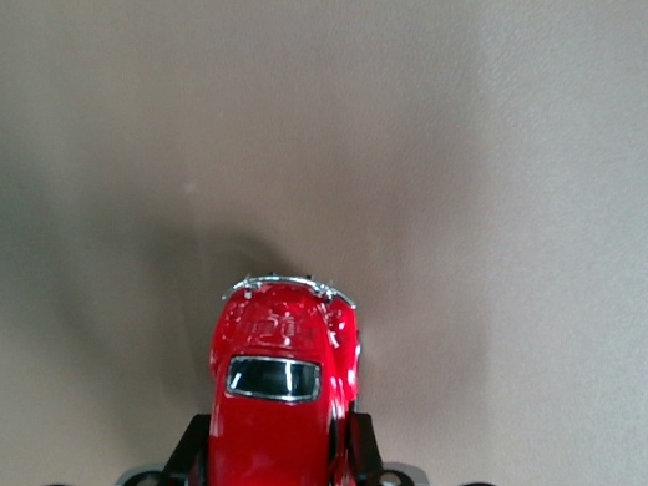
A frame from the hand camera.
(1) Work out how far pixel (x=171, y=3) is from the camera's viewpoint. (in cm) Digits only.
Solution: 13
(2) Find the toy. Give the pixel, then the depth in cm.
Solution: (x=274, y=389), 13 centimetres
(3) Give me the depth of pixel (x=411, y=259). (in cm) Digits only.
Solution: 14
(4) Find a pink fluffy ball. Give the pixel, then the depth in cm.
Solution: Can't see any pink fluffy ball
